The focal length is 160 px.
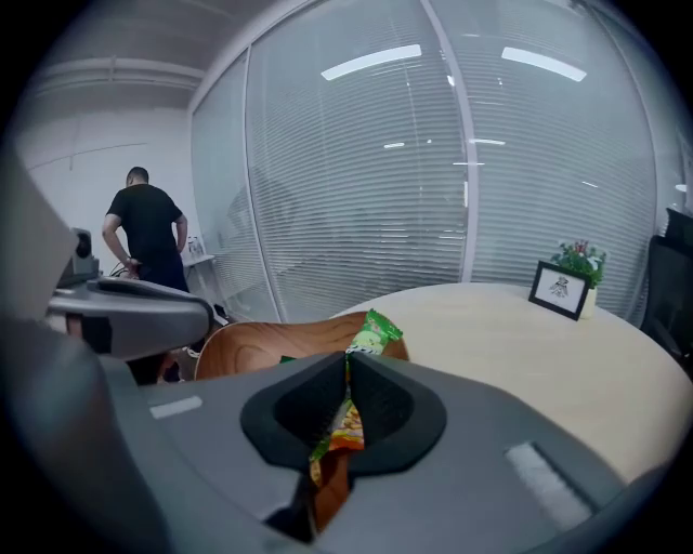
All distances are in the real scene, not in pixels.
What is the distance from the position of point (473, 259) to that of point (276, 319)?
4.266 ft

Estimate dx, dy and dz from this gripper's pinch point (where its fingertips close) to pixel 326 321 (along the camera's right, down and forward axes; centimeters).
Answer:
(-2.5, 1.8, 12.9)

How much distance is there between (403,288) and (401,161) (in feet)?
1.572

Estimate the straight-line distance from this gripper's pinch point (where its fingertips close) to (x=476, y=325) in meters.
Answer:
0.318

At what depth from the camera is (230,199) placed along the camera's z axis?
977 mm

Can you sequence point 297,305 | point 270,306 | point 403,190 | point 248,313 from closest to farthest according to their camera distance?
point 403,190 < point 297,305 < point 270,306 < point 248,313

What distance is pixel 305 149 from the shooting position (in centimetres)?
62.2

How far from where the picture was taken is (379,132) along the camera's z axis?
479 mm

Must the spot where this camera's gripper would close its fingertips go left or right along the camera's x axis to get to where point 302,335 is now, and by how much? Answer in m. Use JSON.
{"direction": "left", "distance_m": 0.061}

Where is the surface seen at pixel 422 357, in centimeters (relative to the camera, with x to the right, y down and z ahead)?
(11.7, 13.1, 22.6)

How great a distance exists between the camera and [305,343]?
22.7 cm

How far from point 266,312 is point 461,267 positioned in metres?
1.338

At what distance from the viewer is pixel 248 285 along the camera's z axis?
122.6 cm

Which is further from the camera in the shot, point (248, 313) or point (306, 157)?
point (248, 313)

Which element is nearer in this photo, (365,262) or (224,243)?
(365,262)

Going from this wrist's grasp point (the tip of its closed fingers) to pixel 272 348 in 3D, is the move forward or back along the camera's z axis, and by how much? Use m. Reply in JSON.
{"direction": "forward", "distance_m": 0.110}

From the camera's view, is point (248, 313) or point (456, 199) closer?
point (456, 199)

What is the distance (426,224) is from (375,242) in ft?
0.670

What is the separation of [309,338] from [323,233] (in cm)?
57.7

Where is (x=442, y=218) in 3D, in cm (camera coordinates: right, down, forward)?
(32.1, -19.0, 49.7)

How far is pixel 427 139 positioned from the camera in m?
0.423

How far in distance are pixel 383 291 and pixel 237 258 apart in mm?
1168

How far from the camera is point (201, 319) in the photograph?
0.081 metres

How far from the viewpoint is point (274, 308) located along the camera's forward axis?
45.11 inches

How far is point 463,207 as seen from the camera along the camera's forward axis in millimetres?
451

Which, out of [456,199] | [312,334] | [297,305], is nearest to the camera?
[312,334]

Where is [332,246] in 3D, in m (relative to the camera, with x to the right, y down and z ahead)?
(-0.069, -0.126, 0.731)
